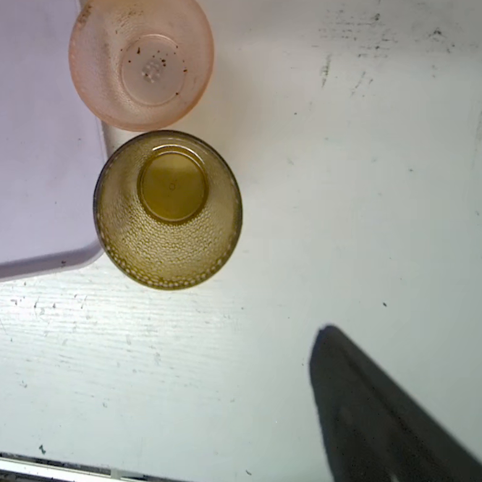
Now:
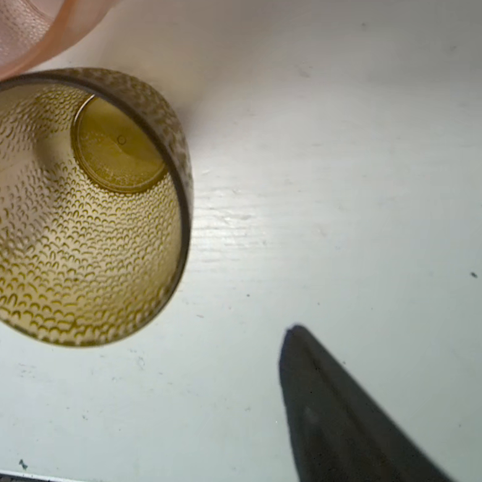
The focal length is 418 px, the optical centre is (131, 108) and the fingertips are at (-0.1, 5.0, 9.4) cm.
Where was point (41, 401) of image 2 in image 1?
[71, 389]
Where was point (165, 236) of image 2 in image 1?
[208, 243]
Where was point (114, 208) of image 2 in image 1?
[162, 231]
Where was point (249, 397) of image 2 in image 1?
[235, 390]
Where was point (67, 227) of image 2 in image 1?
[138, 235]
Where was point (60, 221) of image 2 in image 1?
[133, 231]
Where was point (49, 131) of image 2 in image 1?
[129, 173]
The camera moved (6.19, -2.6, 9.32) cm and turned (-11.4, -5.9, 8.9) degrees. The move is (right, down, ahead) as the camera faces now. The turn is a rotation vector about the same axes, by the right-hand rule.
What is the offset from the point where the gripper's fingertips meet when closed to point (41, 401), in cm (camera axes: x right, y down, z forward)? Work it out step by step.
Match in image 1: (71, 389)
Lens distortion: small
Without the rotation = (71, 389) rotated by (11.4, 5.9, -8.9) degrees = (152, 283)
Disparity in y = 283 - 401 = -118 px
Pixels from centre = 283 - 108 = 175 px
Depth = (focal length · move down - pixels from centre · move ahead) / disparity = (418 · (-2.6) - 175 · 9.32) / (-118) = (-1086.8 - 1631) / (-118) = -2717.8 / (-118) = 23.0 cm
Right of the camera ≈ -5.0 cm
Down from the camera ≈ 15.1 cm
From the fingertips = (right, down, depth) - fingertips = (-5.0, 15.1, 23.0) - (-0.1, 5.0, 9.4) = (-4.9, 10.1, 13.6) cm
If I closed now, would that point be between the fingertips? no
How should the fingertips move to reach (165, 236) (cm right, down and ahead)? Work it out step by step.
Match in image 1: (208, 243)
Lens distortion: small
Without the rotation = (208, 243) rotated by (11.4, 5.9, -8.9) degrees = (263, 142)
Disparity in x = 263 - 165 = 98 px
Pixels from centre = 263 - 131 = 132 px
Depth = (focal length · move right - pixels from centre · move ahead) / disparity = (418 · 6.19 - 132 · 9.32) / 98 = (2587.42 - 1230.24) / 98 = 1357.18 / 98 = 13.8 cm
Right of the camera ≈ 1.1 cm
Down from the camera ≈ 4.0 cm
From the fingertips = (right, down, depth) - fingertips = (1.1, 4.0, 13.8) - (-0.1, 5.0, 9.4) = (1.2, -1.0, 4.4) cm
If I closed now, would that point be between the fingertips? no
